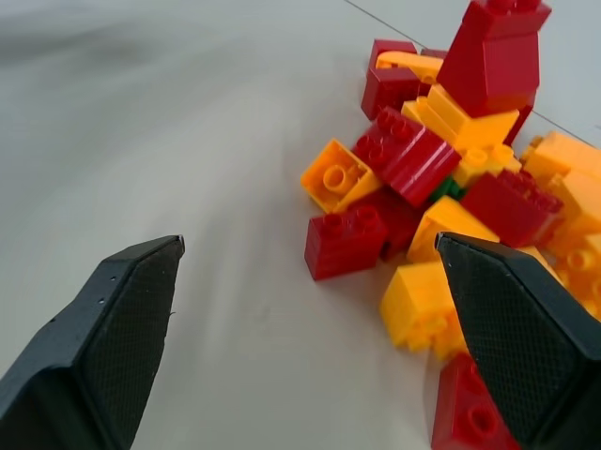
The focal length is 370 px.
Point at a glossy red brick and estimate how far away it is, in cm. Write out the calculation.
Position in the image: (345, 241)
Edge pixels: (305, 251), (386, 233)
Size in pixels = √((386 − 305)² + (251 − 233)²) = 83 px
True size ≈ 3.6 cm
Distance = focal length × true size / size in pixels = 370 × 3.6 / 83 = 16.0 cm
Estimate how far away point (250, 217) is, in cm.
19.2
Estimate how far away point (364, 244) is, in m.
0.156
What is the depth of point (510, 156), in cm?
17.1
